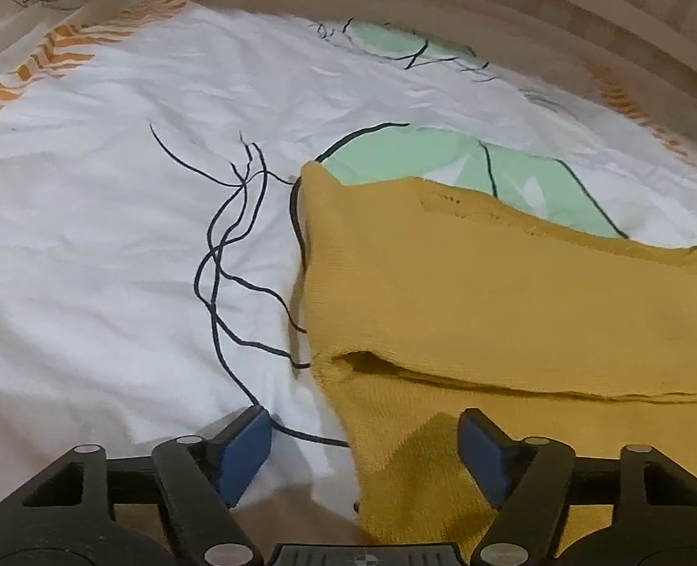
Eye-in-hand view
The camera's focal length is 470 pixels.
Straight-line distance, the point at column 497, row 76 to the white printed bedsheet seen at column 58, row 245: 53.9 cm.
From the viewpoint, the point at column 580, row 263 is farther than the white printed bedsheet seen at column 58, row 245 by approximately 7.4 cm.
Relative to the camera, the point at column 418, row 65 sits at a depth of 51.2 cm.
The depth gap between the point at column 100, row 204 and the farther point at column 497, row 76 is 33.8 cm.
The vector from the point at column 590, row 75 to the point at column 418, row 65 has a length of 44.1 cm.
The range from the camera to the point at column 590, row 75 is 72.4 cm.
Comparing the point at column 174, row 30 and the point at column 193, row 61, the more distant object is the point at column 174, row 30.
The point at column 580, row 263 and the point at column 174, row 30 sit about 48.2 cm from each other.
